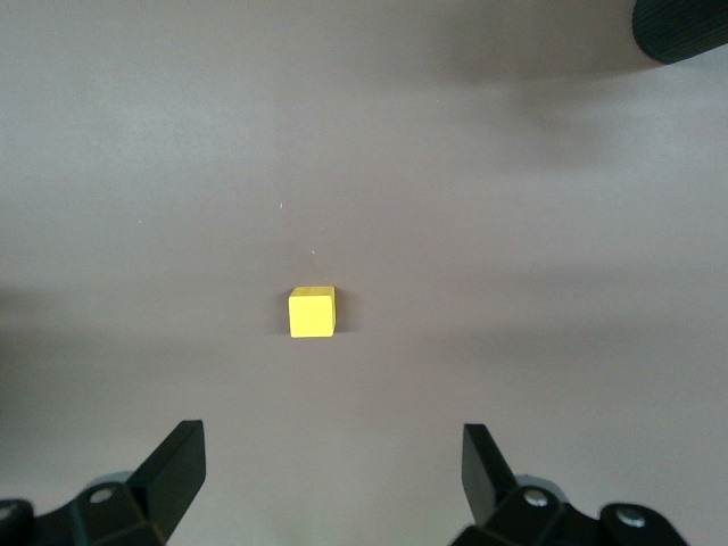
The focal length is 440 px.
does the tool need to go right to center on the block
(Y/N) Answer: N
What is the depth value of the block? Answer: about 50.5cm
